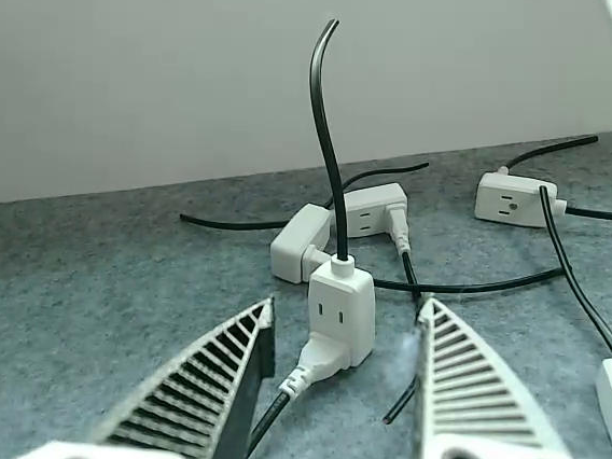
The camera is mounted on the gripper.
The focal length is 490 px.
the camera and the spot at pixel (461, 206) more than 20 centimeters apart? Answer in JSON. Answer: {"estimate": true}
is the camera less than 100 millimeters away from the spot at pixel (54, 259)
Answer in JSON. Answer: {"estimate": false}
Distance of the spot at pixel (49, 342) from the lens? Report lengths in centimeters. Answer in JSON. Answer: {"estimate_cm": 27.6}
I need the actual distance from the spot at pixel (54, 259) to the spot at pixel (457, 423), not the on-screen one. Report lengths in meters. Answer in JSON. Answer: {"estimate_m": 0.328}
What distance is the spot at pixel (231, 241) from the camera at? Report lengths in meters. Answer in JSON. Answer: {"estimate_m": 0.345}
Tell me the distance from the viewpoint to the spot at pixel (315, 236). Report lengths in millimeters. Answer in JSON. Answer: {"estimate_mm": 301}
